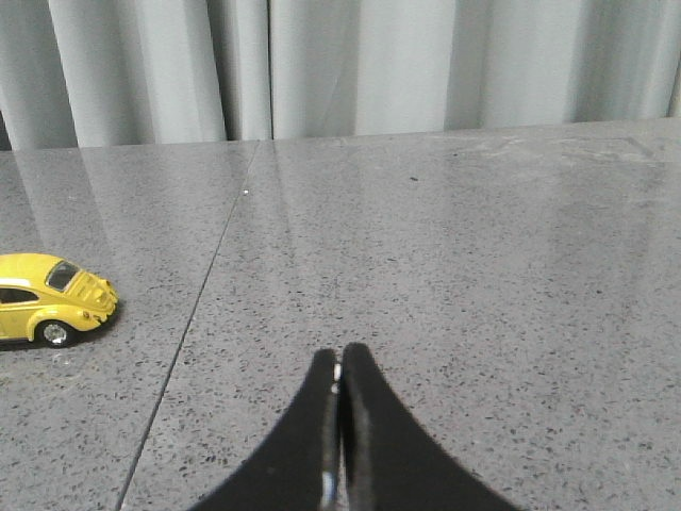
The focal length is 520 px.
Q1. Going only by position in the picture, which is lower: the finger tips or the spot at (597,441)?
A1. The spot at (597,441).

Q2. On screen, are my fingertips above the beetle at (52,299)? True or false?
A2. False.

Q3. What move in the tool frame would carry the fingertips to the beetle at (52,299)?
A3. 15.1 cm to the left, 5.2 cm down, 14.6 cm forward.

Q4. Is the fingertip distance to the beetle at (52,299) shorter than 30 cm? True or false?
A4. True.

